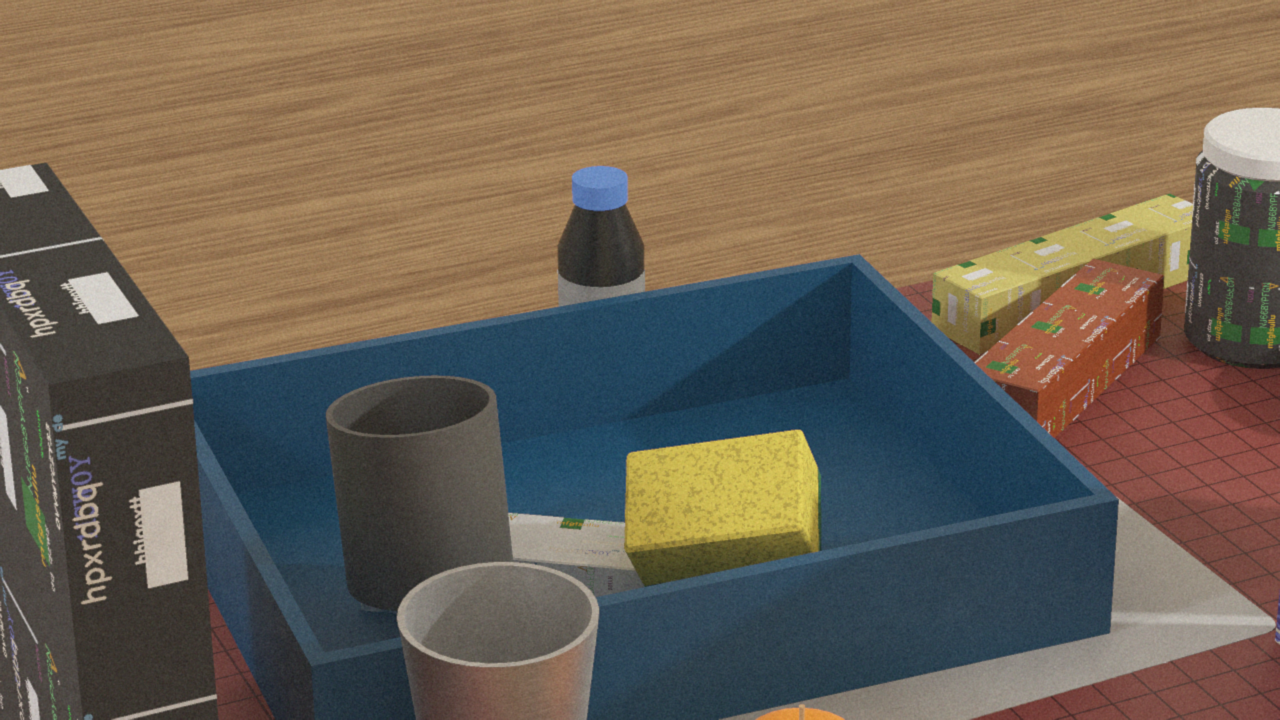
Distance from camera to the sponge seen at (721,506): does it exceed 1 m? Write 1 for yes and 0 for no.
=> 1
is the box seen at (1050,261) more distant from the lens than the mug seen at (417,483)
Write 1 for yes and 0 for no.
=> 1
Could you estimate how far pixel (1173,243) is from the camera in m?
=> 1.92
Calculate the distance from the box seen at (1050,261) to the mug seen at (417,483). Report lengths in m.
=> 0.53
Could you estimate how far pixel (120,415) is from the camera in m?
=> 1.21
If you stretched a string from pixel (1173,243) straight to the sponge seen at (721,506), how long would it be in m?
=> 0.50
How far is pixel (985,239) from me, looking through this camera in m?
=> 3.92
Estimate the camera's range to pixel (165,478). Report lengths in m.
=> 1.22
